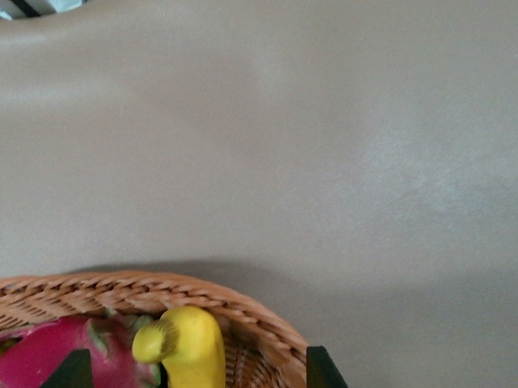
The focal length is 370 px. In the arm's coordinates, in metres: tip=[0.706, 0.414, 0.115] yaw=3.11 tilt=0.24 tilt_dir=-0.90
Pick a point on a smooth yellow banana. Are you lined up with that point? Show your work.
Smooth yellow banana: at (185, 340)
Where the gripper would land: (215, 333)
Gap right in the image ~ -0.012 m
Gap up in the image ~ 0.001 m
Image right, in the arm's axes = (cos(yaw), sin(yaw)) = (cos(3.11), sin(3.11)) = (-1.000, 0.032)
Image up, in the arm's axes = (-sin(yaw), cos(yaw)) = (-0.032, -1.000)
Move = gap right * image right + gap up * image up = -0.012 * (-1.000, 0.032) + 0.001 * (-0.032, -1.000) = (0.012, -0.001) m
Target = tip + move = (0.706, 0.414) + (0.012, -0.001) = (0.718, 0.413) m
Distance to move = sqrt(0.012**2 + (-0.001)**2) = 0.012 m
Lined up (within 0.02 m)? 0.012 < 0.02, so yes
